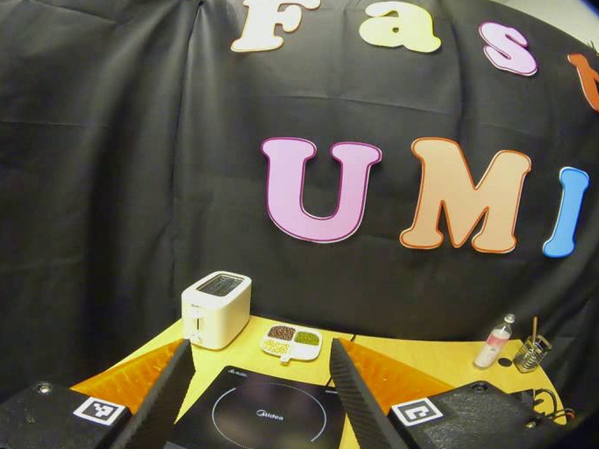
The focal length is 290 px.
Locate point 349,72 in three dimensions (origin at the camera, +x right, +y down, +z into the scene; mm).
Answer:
(138, -429, 601)

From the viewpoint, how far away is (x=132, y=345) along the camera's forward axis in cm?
66.5

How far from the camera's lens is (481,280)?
0.63m

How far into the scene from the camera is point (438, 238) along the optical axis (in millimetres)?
629

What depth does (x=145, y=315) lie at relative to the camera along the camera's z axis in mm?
708

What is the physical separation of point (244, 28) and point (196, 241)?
748 millimetres

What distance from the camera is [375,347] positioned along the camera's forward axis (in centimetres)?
66.8

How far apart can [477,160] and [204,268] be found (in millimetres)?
824

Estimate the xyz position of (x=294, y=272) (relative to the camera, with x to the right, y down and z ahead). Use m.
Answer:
(-0.012, 0.144, 0.733)

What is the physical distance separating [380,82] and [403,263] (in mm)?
511

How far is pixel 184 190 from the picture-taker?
0.75 meters

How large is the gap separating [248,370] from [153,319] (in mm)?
423

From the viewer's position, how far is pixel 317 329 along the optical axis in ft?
2.44

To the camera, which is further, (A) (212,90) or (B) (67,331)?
(A) (212,90)

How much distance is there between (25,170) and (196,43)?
0.65m

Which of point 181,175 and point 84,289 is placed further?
point 181,175

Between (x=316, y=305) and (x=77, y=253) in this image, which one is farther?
(x=316, y=305)

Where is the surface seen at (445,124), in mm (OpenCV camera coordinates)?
(363, -269, 580)

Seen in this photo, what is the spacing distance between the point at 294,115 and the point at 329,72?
0.531 ft

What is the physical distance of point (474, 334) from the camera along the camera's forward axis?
664mm

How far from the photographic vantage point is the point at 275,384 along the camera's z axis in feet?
1.52
